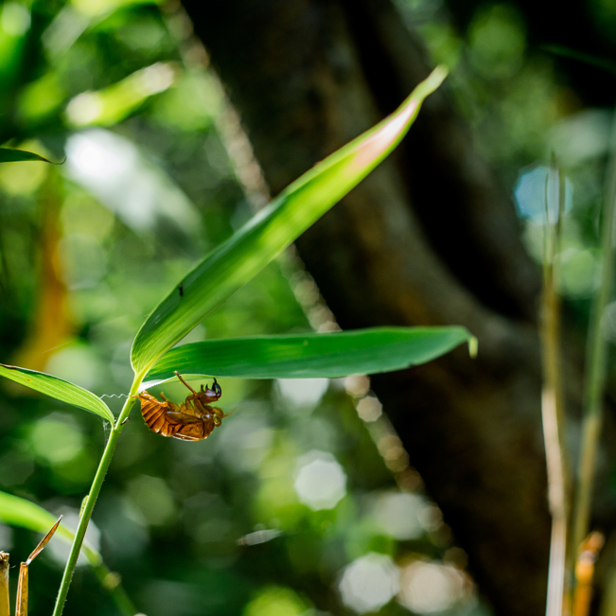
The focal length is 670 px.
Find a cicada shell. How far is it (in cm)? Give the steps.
Location: (184, 413)
Opposite edges: (142, 415), (225, 413)
Apparent span = √((225 − 142)² + (415 − 413)²) = 83 px
Real span ≈ 2.8 cm
Distance from the camera = focal length × real span / apparent span = 670 × 2.8 / 83 = 22.6 cm
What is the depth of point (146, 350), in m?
0.169
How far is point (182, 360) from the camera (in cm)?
17.7
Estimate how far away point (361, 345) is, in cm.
17.8
